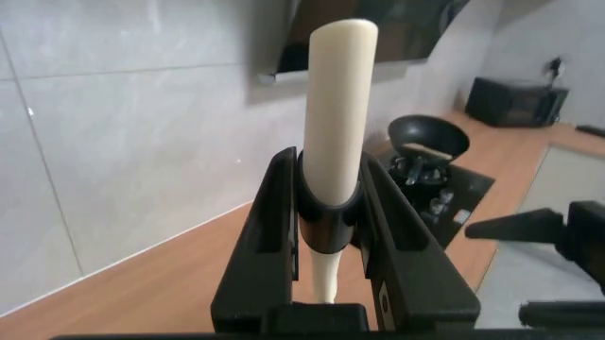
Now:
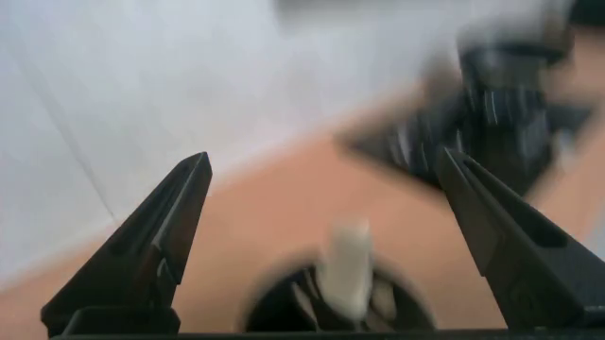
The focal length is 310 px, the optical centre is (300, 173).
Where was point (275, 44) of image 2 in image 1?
[238, 109]
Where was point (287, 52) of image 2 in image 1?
[248, 115]
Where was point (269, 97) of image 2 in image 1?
[230, 152]
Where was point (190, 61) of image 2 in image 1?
[166, 124]
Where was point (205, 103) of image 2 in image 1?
[175, 158]
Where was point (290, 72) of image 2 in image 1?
[250, 131]
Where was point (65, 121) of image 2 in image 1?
[48, 175]
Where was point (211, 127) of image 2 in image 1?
[178, 178]
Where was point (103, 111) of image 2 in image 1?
[84, 167]
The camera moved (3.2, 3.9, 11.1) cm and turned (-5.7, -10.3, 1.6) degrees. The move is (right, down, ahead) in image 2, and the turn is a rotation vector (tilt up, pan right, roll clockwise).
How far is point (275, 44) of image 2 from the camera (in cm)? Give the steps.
Same point in image 1: (238, 109)
Lens distortion: small
Without the rotation = (238, 109) rotated by (5.7, 10.3, -1.6) degrees = (292, 79)
Disparity in y = 79 − 44 = 35 px
Pixels from centre = 79 − 173 = -94 px
Depth = (focal length × move down − pixels from centre × move ahead) / disparity = (310 × 3.9 − (-94) × 11.1) / 35 = (1209 − (-1043.4)) / 35 = 2252.4 / 35 = 64.4 cm
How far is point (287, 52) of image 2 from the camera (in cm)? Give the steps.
Same point in image 1: (248, 115)
Lens distortion: small
Without the rotation = (248, 115) rotated by (5.7, 10.3, -1.6) degrees = (302, 84)
Disparity in y = 84 − 52 = 32 px
Pixels from centre = 84 − 173 = -89 px
Depth = (focal length × move down − pixels from centre × move ahead) / disparity = (310 × 3.9 − (-89) × 11.1) / 32 = (1209 − (-987.9)) / 32 = 2196.9 / 32 = 68.7 cm
